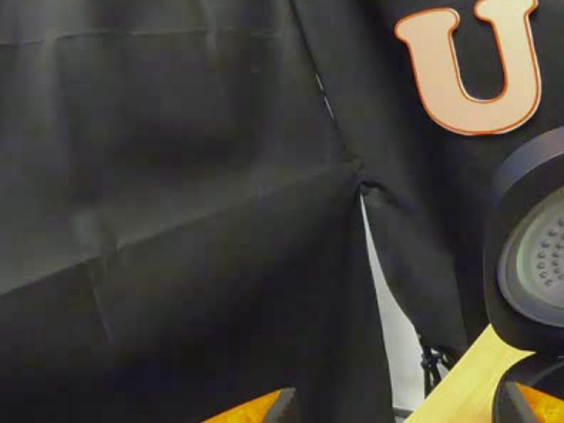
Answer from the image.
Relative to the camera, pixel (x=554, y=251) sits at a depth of 32 cm.
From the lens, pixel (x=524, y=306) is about 36 cm away.
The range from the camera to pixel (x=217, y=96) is 84 cm.
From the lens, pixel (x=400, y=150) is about 107 cm away.
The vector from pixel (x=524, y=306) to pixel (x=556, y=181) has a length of 16 cm.
